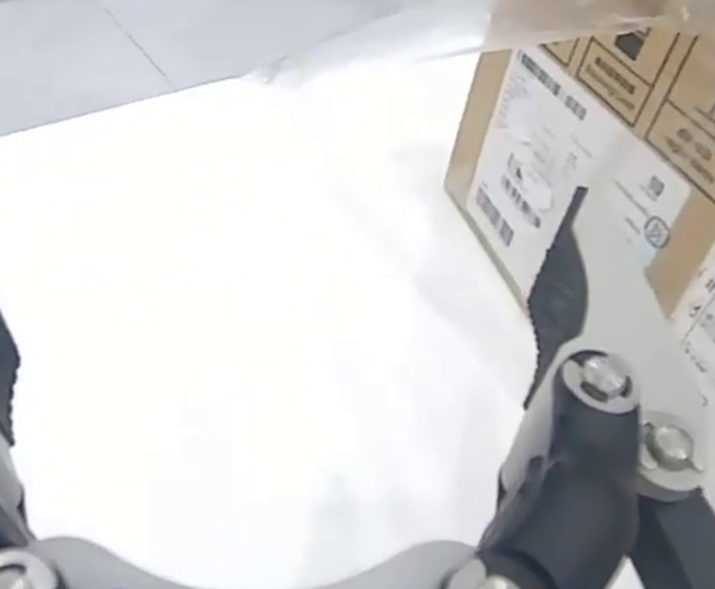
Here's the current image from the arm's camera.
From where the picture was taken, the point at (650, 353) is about 105 mm away.
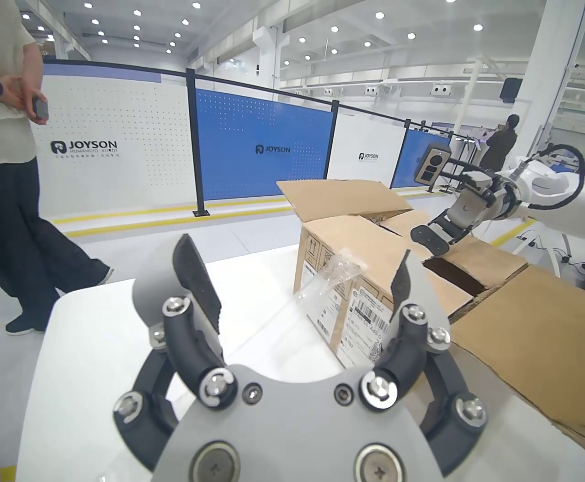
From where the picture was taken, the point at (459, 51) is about 4706 mm away.
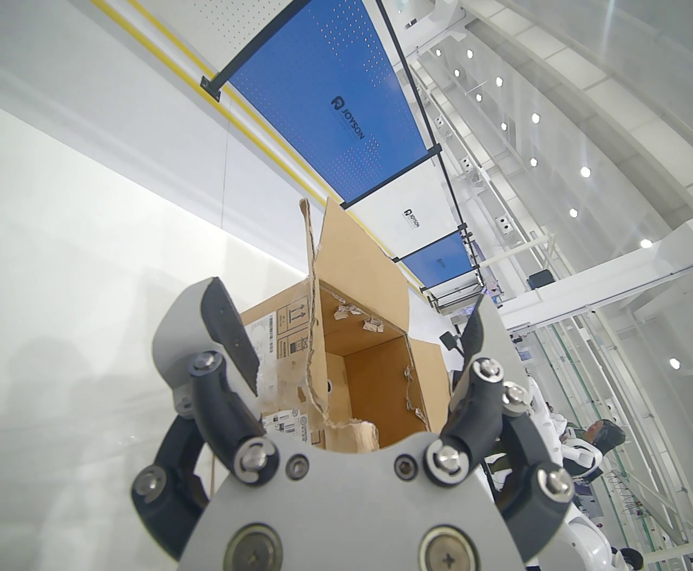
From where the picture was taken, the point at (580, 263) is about 5421 mm away.
